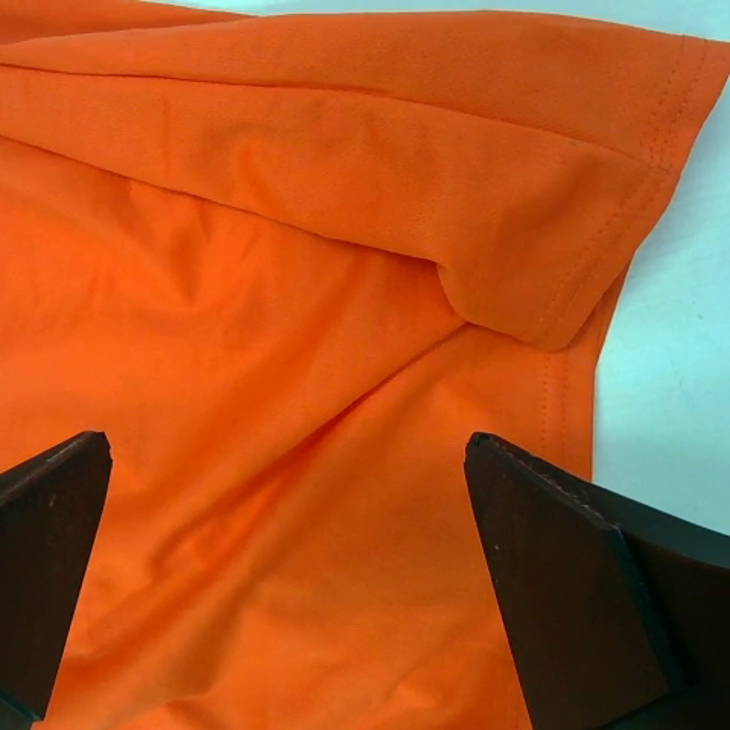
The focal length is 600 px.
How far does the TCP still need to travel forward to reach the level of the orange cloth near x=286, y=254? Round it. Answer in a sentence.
The gripper's remaining advance to be level with the orange cloth is 10 cm.
